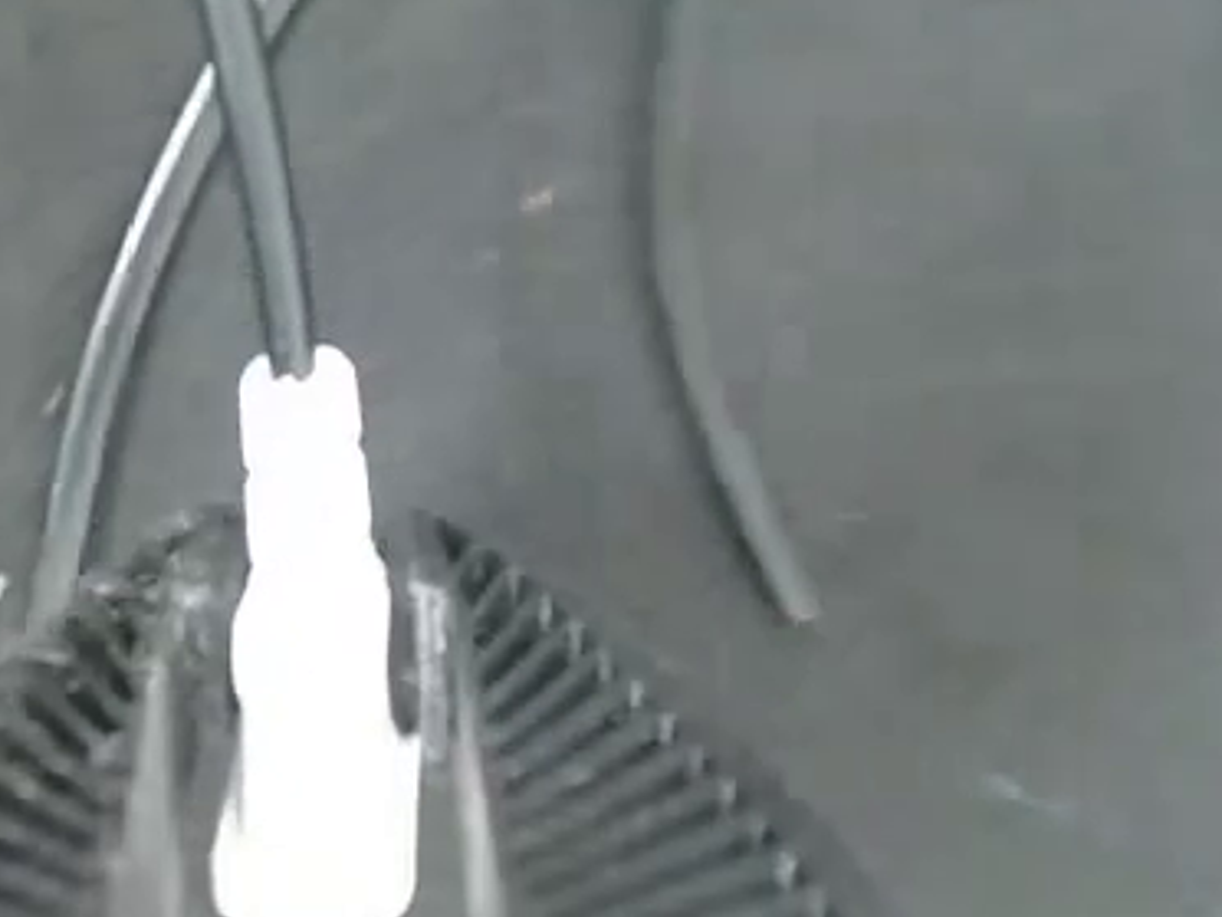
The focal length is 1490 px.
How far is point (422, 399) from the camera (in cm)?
17.0
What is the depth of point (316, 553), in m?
0.122
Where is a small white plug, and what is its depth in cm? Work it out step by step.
Location: (307, 724)
Endpoints: (230, 684), (391, 692)
Apparent size = sqrt((391 - 230)^2 + (692 - 684)^2) = 161 px
Physical size ≈ 1.3 cm
Depth = focal length * physical size / apparent size = 1490 * 1.3 / 161 = 12.0 cm
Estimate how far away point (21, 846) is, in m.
0.091
